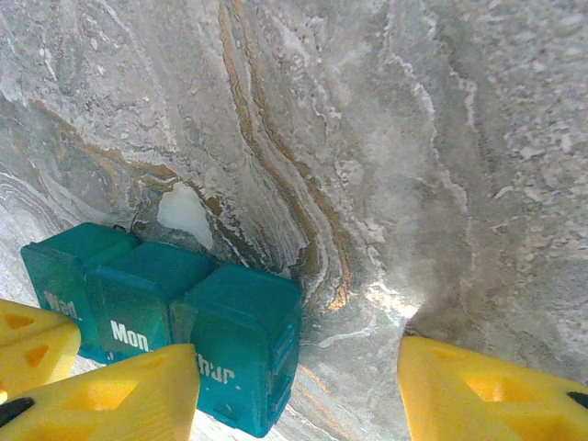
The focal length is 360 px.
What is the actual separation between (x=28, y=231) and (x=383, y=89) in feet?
0.51

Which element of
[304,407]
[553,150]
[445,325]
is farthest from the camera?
[304,407]

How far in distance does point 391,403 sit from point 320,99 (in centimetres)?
8.5

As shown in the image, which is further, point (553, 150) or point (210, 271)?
point (210, 271)

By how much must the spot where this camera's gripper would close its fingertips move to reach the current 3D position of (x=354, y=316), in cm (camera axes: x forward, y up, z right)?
(0.3, 1.0, 1.5)

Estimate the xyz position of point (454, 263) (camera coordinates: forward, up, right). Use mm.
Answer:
(80, -10, 36)

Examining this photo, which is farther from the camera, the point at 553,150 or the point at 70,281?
the point at 70,281

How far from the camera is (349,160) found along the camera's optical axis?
82 millimetres

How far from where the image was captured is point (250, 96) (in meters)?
0.09

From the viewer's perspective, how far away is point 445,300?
0.09 m

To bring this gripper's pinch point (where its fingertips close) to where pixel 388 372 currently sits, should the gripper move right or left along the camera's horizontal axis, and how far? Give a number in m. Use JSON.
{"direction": "right", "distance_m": 0.025}

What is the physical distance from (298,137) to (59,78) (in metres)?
0.08

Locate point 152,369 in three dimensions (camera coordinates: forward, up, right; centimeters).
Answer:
(7.5, -3.1, -3.0)

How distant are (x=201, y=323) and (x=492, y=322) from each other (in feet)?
0.22

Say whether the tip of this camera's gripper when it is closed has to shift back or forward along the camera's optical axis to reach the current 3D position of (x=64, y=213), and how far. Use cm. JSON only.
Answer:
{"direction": "forward", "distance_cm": 4.1}

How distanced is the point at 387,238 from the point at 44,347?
97 millimetres

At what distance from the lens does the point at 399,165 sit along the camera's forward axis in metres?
0.08

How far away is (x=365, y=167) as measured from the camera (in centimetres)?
8.1

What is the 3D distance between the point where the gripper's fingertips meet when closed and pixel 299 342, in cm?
1.5

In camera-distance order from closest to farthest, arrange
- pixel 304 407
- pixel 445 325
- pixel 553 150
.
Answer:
pixel 553 150 → pixel 445 325 → pixel 304 407

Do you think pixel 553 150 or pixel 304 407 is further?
pixel 304 407

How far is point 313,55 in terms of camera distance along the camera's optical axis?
77 mm

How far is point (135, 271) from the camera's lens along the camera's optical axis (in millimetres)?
96

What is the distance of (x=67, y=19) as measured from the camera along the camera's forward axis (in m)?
0.10

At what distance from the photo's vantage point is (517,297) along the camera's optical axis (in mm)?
77

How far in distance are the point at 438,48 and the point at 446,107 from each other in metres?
0.01

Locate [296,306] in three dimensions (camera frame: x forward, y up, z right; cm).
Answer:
(9.3, -2.2, 0.0)
